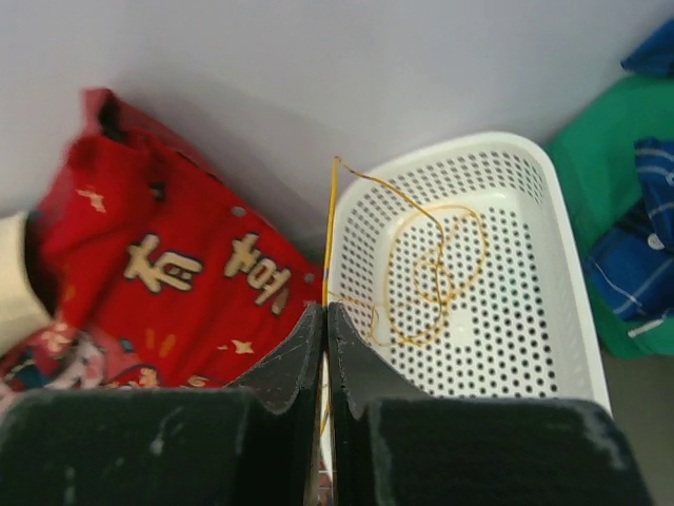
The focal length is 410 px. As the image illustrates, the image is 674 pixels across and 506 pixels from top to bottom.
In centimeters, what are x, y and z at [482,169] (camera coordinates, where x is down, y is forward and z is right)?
(-9.6, 45.1, 16.0)

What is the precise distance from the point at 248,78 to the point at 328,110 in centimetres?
8.1

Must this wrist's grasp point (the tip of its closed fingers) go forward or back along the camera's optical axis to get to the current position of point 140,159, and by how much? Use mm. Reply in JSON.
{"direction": "forward", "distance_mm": 165}

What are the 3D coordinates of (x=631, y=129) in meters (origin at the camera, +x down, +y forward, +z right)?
(-0.111, 0.355, 0.256)

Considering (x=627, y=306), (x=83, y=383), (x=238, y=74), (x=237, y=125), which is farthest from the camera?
(x=83, y=383)

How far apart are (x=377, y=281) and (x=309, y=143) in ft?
0.608

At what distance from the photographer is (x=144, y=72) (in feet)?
1.152

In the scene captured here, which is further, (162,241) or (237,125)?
(237,125)

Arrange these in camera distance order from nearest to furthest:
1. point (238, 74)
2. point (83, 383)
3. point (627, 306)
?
point (627, 306) → point (238, 74) → point (83, 383)

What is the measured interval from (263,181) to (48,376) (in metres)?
0.321

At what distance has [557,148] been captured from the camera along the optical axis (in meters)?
0.415

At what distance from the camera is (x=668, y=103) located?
341 mm

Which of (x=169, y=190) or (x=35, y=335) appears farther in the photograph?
(x=35, y=335)

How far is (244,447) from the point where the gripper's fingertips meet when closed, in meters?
0.117

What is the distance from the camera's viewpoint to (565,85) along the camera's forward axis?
0.385m

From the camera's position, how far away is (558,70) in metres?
0.368

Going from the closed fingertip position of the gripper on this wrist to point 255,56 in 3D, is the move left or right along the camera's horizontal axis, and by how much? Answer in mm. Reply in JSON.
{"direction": "left", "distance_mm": 64}

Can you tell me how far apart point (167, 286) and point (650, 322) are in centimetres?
43.2

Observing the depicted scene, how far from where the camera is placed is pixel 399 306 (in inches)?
19.34

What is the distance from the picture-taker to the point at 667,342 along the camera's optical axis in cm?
33.9

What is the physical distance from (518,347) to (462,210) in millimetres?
171

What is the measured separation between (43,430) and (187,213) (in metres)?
0.377

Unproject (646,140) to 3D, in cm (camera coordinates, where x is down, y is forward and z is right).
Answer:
(-9.1, 31.9, 24.2)

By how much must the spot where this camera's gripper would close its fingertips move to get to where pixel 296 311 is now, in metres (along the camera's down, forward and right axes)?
(0.042, 0.321, -0.042)

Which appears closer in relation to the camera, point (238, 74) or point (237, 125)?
point (238, 74)

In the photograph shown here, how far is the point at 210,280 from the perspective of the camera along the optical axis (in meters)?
0.414

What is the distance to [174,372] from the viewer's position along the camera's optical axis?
1.386 feet
